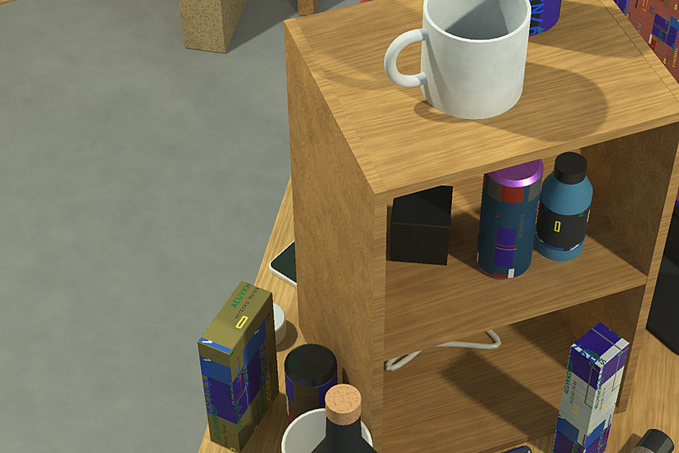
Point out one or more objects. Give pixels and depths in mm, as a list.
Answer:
- bottle (564, 209): 1332 mm

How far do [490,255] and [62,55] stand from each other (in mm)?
1814

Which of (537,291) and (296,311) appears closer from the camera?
(537,291)

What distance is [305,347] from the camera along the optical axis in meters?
1.433

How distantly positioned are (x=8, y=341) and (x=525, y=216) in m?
1.386

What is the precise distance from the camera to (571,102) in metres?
1.220

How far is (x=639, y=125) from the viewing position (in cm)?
120.4

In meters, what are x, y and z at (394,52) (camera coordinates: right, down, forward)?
(0.045, -0.143, 1.174)

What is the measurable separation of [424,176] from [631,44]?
0.251 metres

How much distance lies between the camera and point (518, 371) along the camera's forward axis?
156.3 centimetres

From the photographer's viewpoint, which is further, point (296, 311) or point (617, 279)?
point (296, 311)

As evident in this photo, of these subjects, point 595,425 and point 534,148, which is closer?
point 534,148

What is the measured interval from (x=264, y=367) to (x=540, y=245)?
1.047 feet

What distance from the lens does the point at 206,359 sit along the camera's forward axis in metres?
1.407

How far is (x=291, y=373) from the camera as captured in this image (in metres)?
1.413

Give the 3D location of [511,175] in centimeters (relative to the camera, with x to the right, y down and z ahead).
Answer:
(15.4, -4.5, 127.6)

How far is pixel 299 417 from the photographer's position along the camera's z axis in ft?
4.624

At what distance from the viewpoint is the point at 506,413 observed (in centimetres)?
152.6
